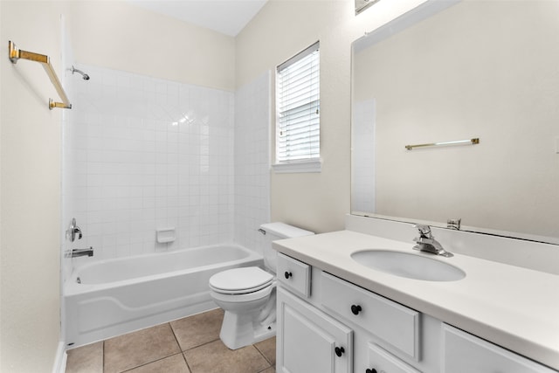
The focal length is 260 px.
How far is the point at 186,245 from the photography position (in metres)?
2.87

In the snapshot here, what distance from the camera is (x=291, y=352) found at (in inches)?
49.2

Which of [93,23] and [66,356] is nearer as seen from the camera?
[66,356]

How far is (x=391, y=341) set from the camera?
78 centimetres

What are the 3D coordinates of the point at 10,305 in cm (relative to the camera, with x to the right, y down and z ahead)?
(-74, 33, 73)

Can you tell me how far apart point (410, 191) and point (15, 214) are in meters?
1.52

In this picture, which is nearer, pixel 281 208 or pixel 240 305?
pixel 240 305

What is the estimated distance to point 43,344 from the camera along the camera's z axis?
113 cm

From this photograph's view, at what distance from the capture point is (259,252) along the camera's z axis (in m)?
2.67

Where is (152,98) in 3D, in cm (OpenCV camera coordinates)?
(-128, -89, 267)

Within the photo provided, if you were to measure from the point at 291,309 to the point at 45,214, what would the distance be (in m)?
1.22

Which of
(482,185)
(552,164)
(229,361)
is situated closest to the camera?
(552,164)

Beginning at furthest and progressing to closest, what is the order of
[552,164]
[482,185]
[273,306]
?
[273,306]
[482,185]
[552,164]

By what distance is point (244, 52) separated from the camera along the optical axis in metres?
2.90

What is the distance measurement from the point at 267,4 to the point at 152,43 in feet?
4.00

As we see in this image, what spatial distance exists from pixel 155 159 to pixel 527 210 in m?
2.79

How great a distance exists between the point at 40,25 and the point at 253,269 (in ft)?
5.78

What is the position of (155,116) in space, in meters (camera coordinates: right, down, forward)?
(-1.26, -0.71, 2.69)

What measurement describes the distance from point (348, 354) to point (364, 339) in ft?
0.32

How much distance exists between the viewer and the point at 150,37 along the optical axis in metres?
2.66

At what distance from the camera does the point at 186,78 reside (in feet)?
9.37

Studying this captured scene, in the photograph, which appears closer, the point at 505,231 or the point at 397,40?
the point at 505,231

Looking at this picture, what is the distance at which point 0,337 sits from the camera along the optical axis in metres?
0.65
